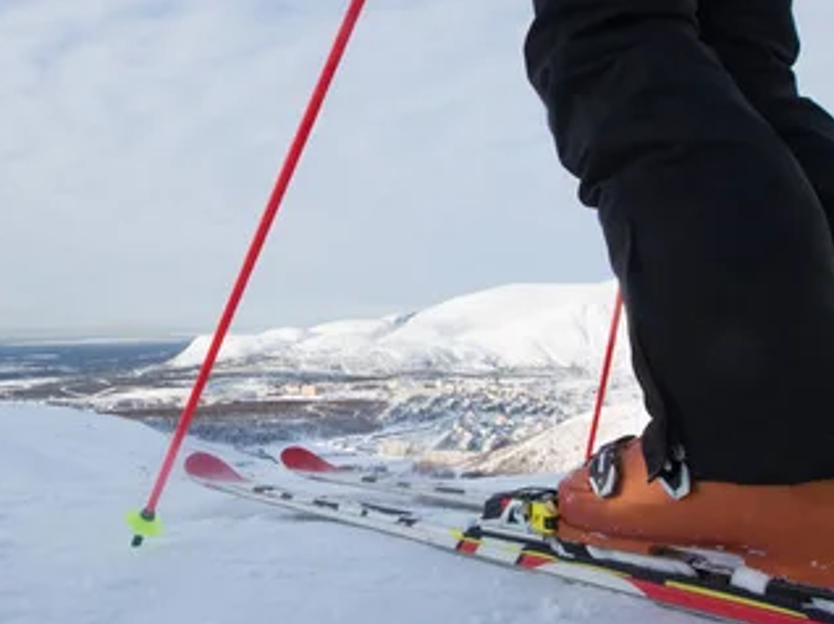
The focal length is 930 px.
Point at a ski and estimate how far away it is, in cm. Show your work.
Position in the image: (384, 481)
Opposite edges: (279, 460), (483, 502)
Size in the image = sqrt((483 - 279)^2 + (502 - 460)^2) = 208 px
Actual size: about 27.6 cm
Distance from the camera = focal length * actual size / size in the image = 930 * 27.6 / 208 = 123.4 cm
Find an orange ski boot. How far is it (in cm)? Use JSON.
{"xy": [743, 520], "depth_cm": 67.6}
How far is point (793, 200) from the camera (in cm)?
65.3
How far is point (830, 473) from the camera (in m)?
0.64
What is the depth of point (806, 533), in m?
0.65
